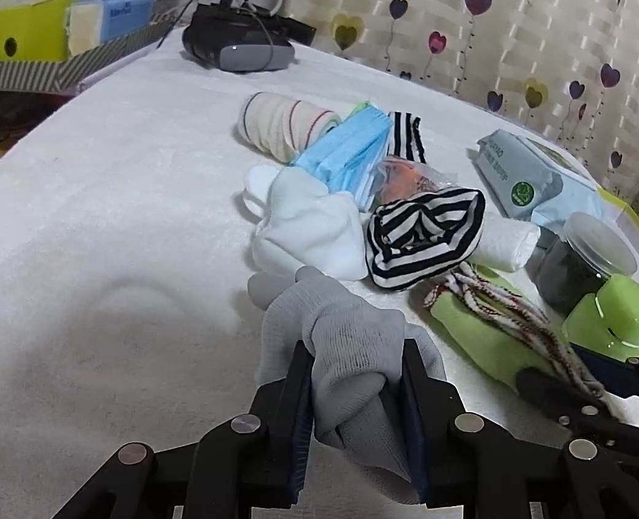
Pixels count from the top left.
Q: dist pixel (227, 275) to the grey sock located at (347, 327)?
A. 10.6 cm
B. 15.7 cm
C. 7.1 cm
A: A
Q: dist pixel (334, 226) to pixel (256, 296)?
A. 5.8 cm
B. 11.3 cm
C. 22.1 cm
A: A
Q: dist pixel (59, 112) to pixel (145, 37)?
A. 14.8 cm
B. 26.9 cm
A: B
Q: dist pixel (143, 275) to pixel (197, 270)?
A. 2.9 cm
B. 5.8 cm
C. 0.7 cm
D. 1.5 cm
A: A
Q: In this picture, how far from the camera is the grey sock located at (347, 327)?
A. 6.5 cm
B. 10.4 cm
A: B
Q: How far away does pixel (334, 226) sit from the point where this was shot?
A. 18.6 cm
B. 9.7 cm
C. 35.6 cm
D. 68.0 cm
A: A
